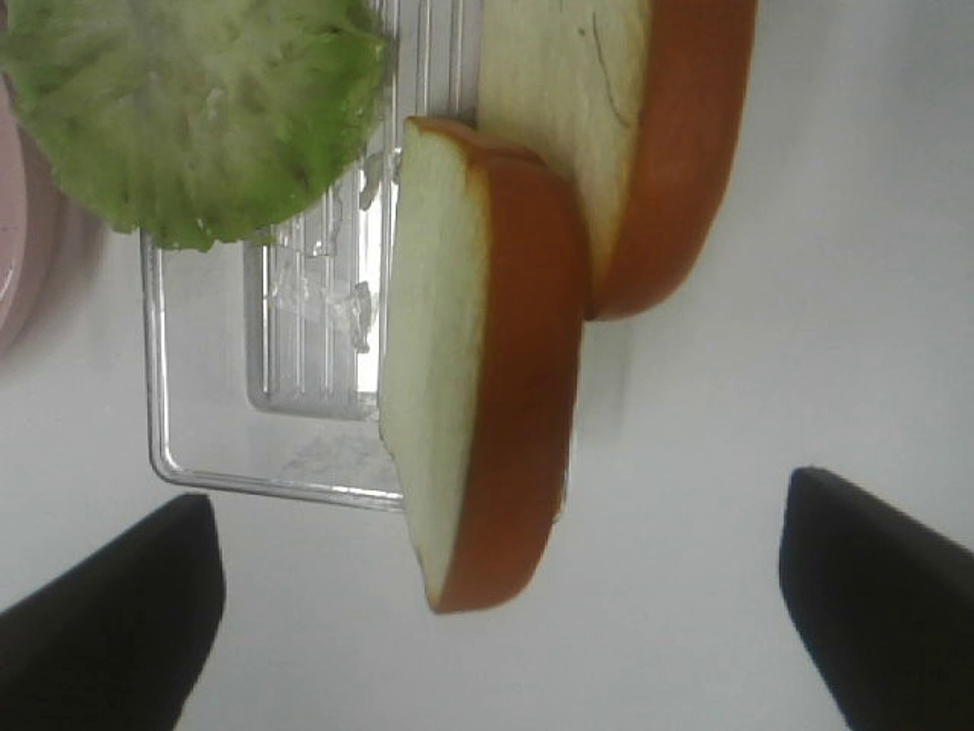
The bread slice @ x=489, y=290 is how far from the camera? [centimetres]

13.9

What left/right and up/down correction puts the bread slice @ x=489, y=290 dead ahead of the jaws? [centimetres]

right: 0.1, then up: 3.1

